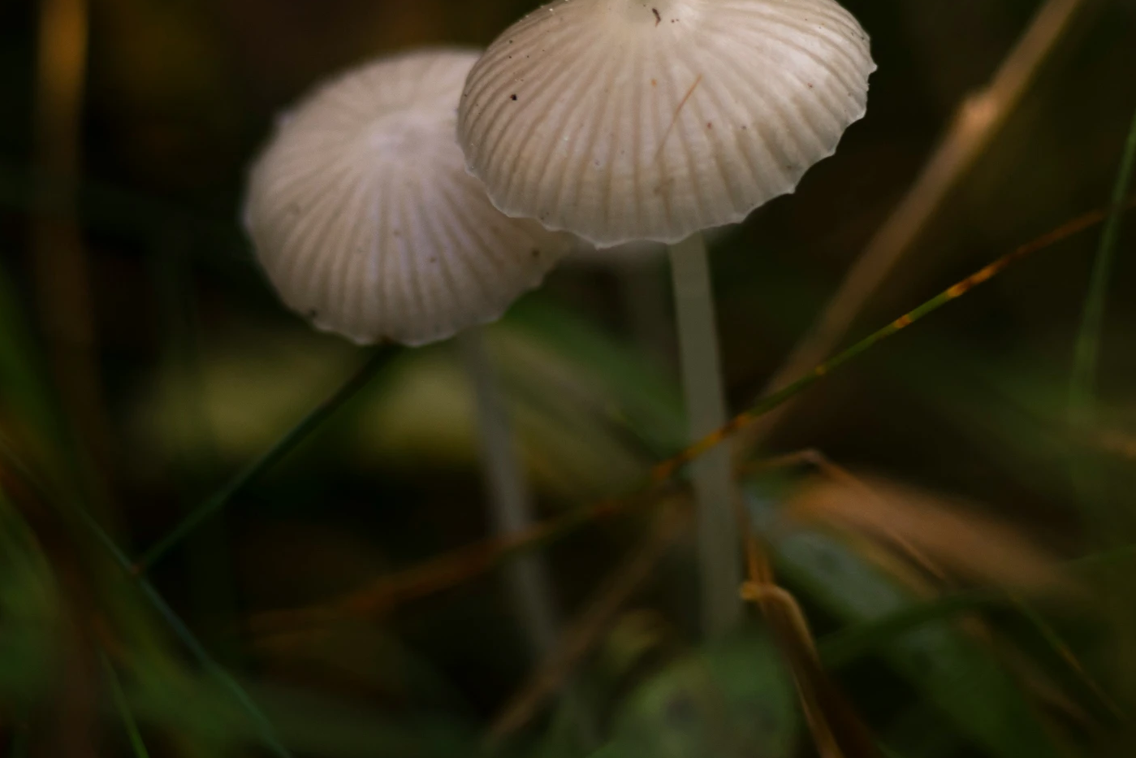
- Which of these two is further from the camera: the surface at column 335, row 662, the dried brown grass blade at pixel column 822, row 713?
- the surface at column 335, row 662
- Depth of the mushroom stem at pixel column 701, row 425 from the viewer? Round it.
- 11 centimeters
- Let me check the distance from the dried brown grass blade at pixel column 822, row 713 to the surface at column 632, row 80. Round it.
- 3 centimeters
